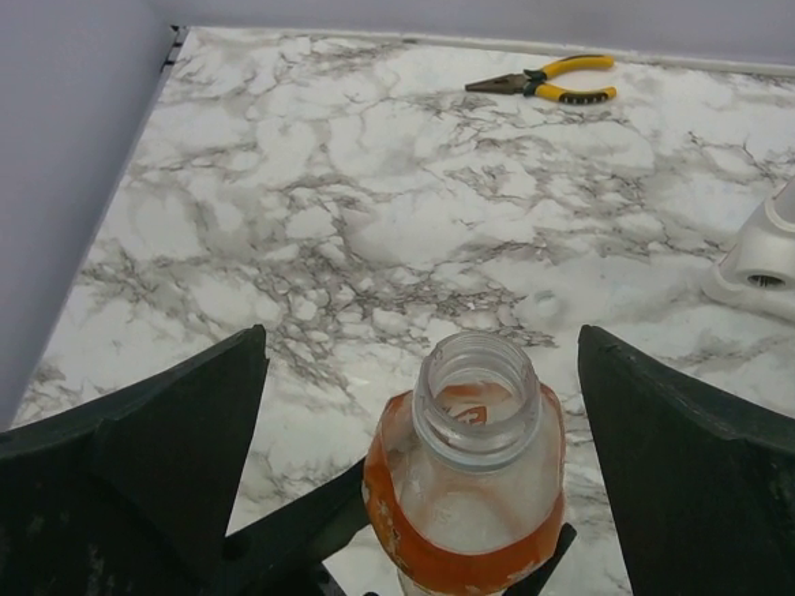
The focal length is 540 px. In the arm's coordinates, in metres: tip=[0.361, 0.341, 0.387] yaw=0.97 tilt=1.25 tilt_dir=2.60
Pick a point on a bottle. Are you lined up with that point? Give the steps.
Bottle: at (465, 458)
Going straight down, the gripper lands at: (508, 439)
Offset right in the picture ~ 0.014 m, after correcting for the viewing angle (in raw pixels, the point is left of the landing spot)
Offset up in the picture ~ -0.031 m
Picture right, in the arm's axes = (cos(yaw), sin(yaw)) = (cos(0.97), sin(0.97)) = (0.565, 0.825)
Picture up, in the arm's axes = (-sin(yaw), cos(yaw)) = (-0.825, 0.565)
Move = offset right * picture right + offset up * picture up = 0.014 * (0.565, 0.825) + (-0.031) * (-0.825, 0.565) = (0.033, -0.006) m
Goal = tip + move = (0.361, 0.341) + (0.033, -0.006) = (0.394, 0.335) m
Length of the move = sqrt(0.033**2 + (-0.006)**2) = 0.034 m
Lined up (within 0.02 m)? 0.034 >= 0.02, so no
